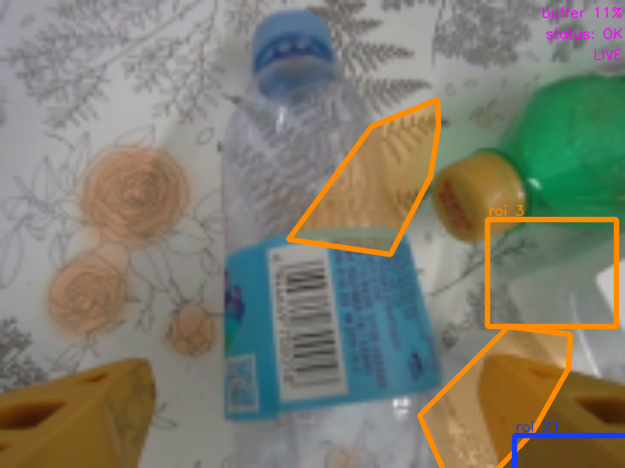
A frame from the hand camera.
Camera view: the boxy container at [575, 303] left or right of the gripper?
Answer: right
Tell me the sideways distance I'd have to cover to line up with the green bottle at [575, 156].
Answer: right: 3.4 in
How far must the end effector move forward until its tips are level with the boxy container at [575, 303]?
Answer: about 1.6 in
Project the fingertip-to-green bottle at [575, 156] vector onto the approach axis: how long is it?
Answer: about 2.3 in
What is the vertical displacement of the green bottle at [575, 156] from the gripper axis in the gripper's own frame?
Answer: up: 1.6 in
